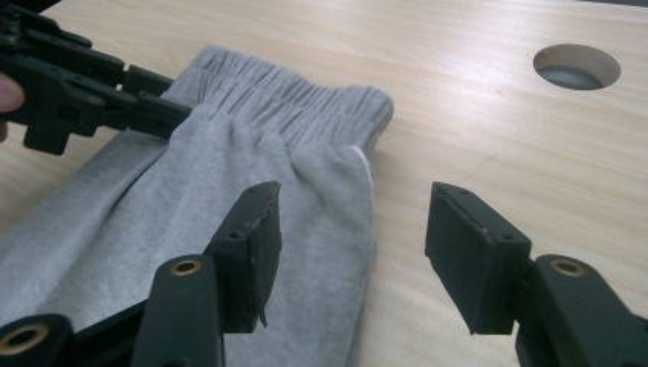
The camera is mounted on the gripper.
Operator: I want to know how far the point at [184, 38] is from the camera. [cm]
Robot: 31.5 cm
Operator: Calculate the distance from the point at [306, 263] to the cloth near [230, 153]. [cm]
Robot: 7.7 cm
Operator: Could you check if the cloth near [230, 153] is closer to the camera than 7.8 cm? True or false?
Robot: false
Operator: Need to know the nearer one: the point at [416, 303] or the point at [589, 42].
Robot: the point at [416, 303]
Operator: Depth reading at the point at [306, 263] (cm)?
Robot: 15.0 cm
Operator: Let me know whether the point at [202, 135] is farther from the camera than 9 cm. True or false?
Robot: true
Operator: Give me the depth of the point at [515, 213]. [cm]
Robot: 17.2 cm
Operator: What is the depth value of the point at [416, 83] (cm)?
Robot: 23.7 cm
